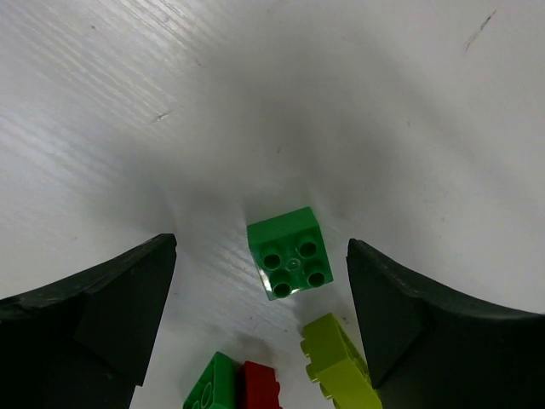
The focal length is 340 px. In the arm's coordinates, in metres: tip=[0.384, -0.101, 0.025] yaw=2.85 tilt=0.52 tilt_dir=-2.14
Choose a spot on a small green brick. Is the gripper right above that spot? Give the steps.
Small green brick: at (286, 242)
Going straight down, the gripper lands at: (258, 244)
Offset right in the image: about 0.011 m
Offset up in the image: about 0.004 m
Image right, in the arm's axes = (cos(yaw), sin(yaw)) = (cos(2.85), sin(2.85)) = (-0.958, 0.287)
Image up, in the arm's axes = (-sin(yaw), cos(yaw)) = (-0.287, -0.958)
Move = offset right * image right + offset up * image up = 0.011 * (-0.958, 0.287) + 0.004 * (-0.287, -0.958) = (-0.012, -0.001) m
Target = tip + move = (0.384, -0.101) + (-0.012, -0.001) = (0.372, -0.102) m
Distance to move = sqrt((-0.012)^2 + (-0.001)^2) = 0.012 m
Lined up (within 0.02 m)? 0.012 < 0.02, so yes
